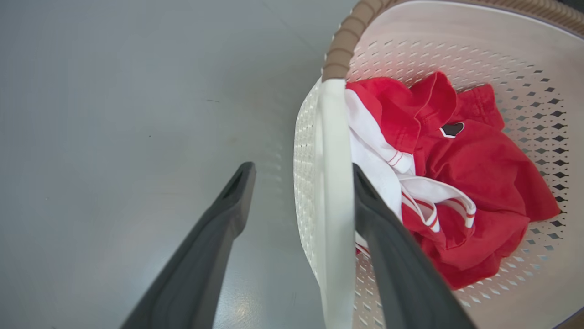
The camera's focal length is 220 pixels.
Which is the more faraway one, pixel x=165, y=102 or pixel x=455, y=199? pixel x=165, y=102
Could you estimate how far pixel x=467, y=203 is from the camera (mm)? ~155 mm
Depth reading at pixel x=445, y=175 (mm)? ~207 mm
